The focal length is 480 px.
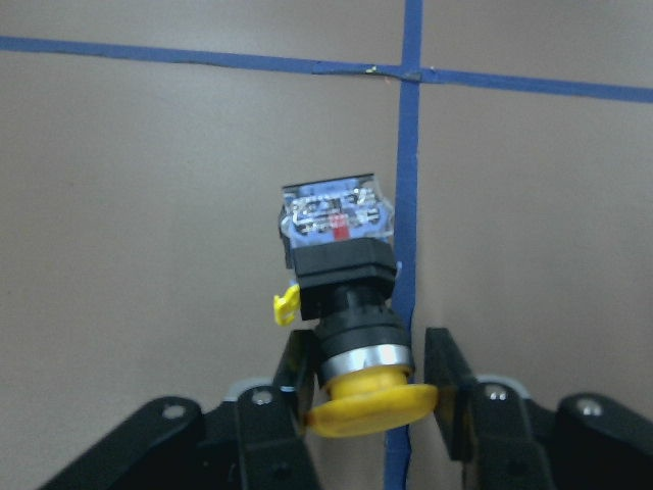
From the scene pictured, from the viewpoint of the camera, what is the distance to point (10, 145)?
0.223 metres

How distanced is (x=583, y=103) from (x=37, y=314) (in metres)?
0.271

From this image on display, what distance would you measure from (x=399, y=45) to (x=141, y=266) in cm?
17.5

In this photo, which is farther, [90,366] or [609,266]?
[609,266]

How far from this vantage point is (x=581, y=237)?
8.29 inches

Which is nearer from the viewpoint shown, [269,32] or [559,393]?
[559,393]

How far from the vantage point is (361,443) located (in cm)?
17.2

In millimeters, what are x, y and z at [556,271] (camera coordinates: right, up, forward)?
(95, -12, 203)

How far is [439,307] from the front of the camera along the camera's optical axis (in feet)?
0.639

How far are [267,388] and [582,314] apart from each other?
5.54 inches

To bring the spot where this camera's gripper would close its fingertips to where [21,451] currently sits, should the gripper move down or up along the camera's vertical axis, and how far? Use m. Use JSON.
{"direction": "down", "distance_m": 0.035}

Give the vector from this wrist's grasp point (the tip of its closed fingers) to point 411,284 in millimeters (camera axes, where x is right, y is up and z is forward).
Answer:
(21, 22, 39)

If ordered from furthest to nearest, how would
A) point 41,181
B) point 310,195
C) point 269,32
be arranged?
point 269,32 → point 41,181 → point 310,195

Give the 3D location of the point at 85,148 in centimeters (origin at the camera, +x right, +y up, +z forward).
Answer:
(-11.7, 4.5, 22.4)

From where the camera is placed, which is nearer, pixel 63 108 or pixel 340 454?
pixel 340 454

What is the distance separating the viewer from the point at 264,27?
261 mm

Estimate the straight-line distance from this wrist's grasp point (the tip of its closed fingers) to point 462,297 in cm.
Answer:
5.8

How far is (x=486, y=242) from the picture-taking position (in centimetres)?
20.8

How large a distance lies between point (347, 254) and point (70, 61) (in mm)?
198

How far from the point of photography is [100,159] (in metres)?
0.221

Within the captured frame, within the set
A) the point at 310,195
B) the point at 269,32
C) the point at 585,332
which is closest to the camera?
the point at 310,195

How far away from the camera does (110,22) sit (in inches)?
10.20

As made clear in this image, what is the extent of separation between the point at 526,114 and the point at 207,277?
0.571 ft

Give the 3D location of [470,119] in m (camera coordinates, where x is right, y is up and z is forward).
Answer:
(0.068, 0.061, 0.237)

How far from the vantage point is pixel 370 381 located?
131 millimetres

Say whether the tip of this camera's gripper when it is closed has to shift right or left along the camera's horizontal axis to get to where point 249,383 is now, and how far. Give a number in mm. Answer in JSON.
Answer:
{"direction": "left", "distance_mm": 44}

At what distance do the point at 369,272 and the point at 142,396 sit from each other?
0.100m
